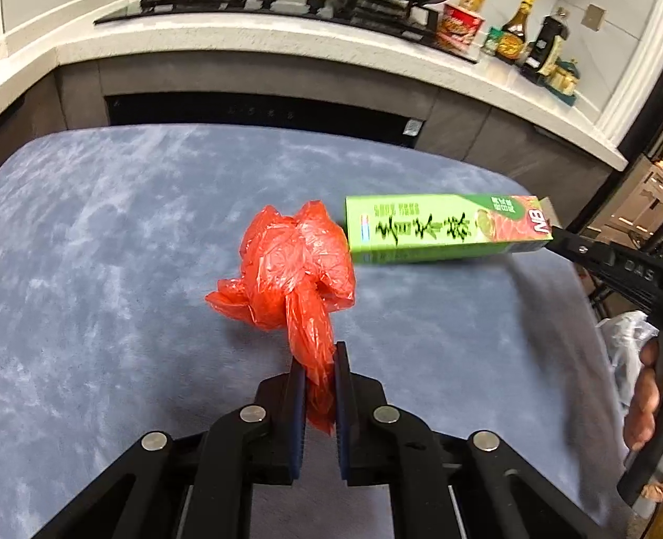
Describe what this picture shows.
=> A black gripper holds a crumpled red plastic bag over a blue-grey table, with a green box lying nearby and a kitchen counter behind.
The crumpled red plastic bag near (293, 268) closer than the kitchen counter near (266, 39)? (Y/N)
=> Y
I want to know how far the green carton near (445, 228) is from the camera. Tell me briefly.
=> Around 20.2 cm.
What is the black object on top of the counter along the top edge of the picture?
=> It is a gas stove.
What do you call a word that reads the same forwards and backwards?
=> A word that reads the same in both directions is called a palindrome.
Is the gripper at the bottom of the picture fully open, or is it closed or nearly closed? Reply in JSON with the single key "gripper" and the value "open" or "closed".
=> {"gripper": "closed"}
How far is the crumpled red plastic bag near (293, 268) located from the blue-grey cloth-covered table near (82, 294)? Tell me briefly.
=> roughly 15.5 cm
